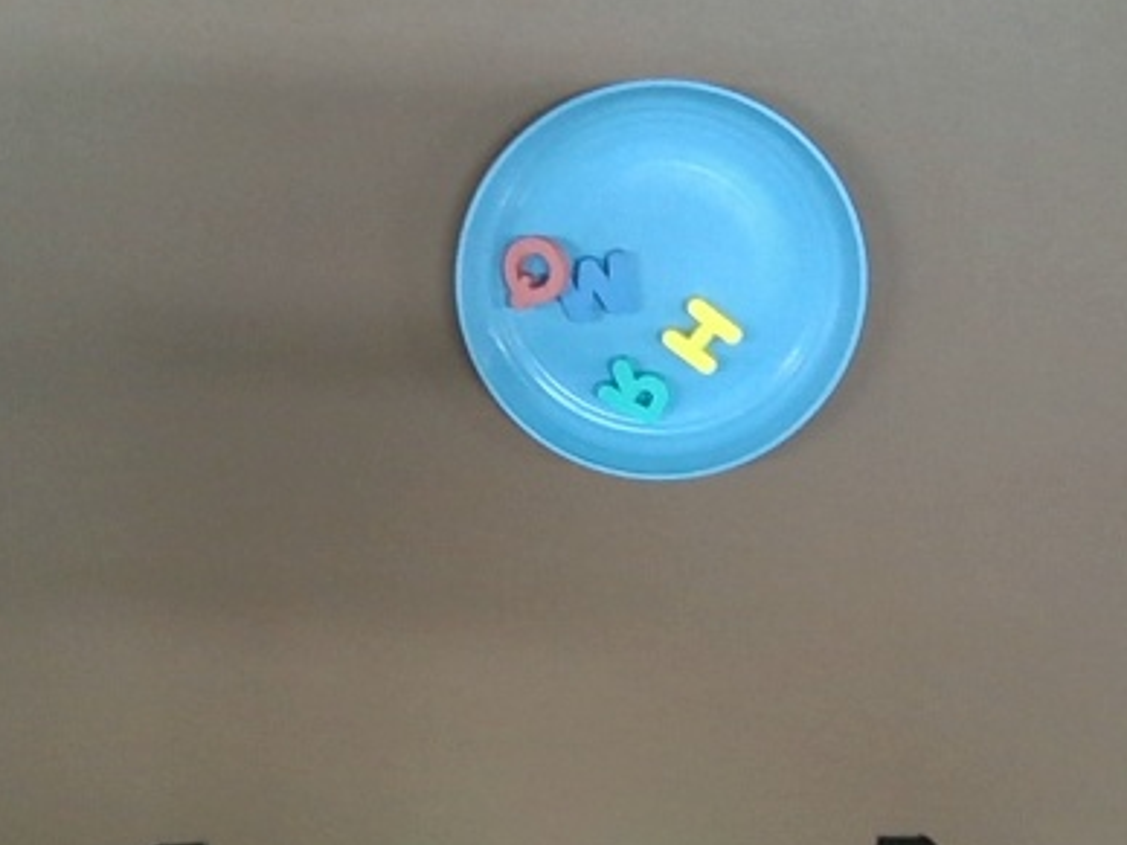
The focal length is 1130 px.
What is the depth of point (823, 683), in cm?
64.9
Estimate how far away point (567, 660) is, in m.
0.650
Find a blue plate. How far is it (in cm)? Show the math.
Location: (663, 259)
Edge pixels: (457, 280), (864, 280)
Span in pixels = 864 - 457 = 407 px
Physical span: about 19.6 cm
Distance = focal length * physical span / span in pixels = 1130 * 19.6 / 407 = 54.4 cm
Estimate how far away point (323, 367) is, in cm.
58.7
